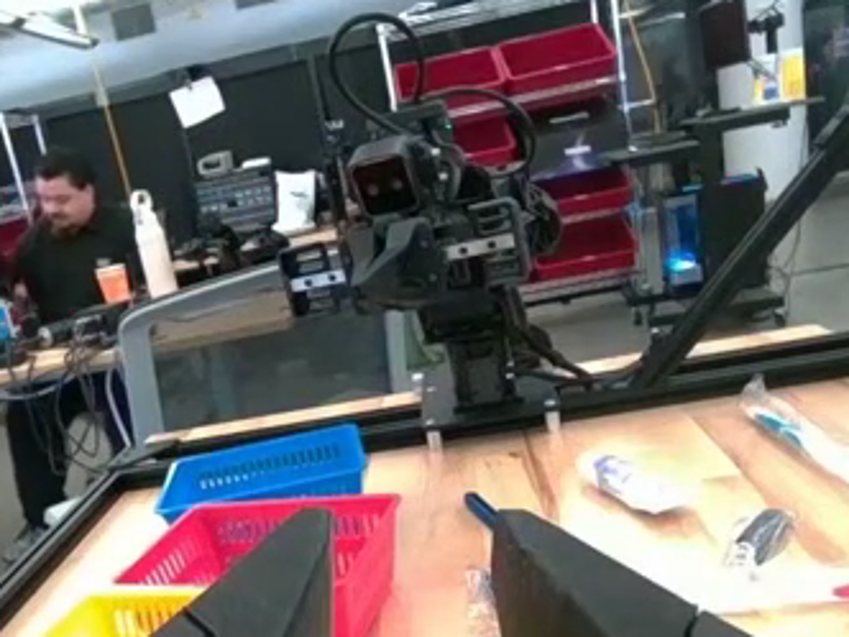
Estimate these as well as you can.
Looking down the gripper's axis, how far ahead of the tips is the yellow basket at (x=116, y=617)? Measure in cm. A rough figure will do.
30 centimeters
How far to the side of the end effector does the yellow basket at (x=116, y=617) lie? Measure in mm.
139 millimeters to the left
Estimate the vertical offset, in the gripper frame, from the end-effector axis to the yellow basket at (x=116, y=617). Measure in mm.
215 millimeters down
